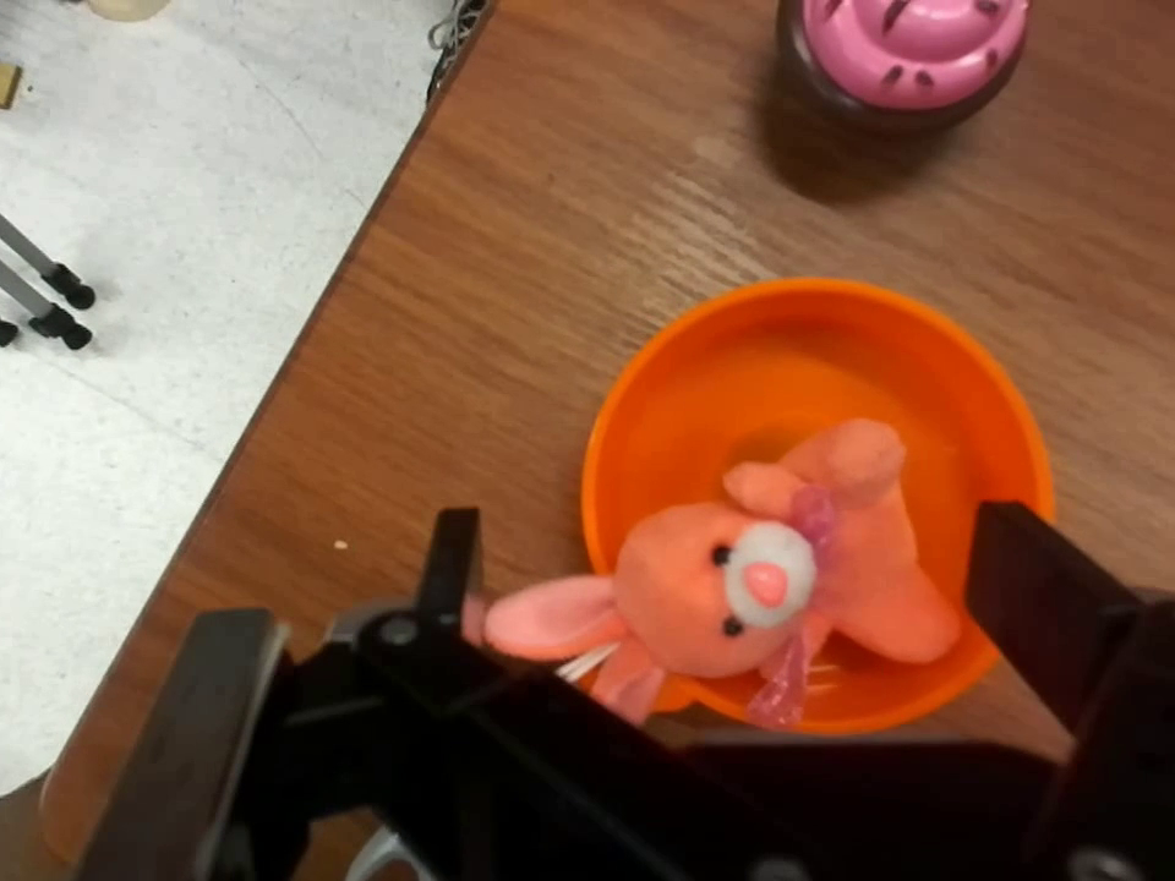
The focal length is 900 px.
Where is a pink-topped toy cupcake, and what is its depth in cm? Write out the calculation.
Location: (907, 63)
Endpoints: (796, 65), (1015, 65)
Apparent size = 1015 - 796 = 219 px
True size ≈ 4.3 cm
Depth = focal length · true size / apparent size = 900 · 4.3 / 219 = 17.7 cm
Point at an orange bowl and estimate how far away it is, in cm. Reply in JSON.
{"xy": [804, 353], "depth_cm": 19.8}
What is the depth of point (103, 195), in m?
1.03
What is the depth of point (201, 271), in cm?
102.1
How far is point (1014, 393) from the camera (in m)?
0.18
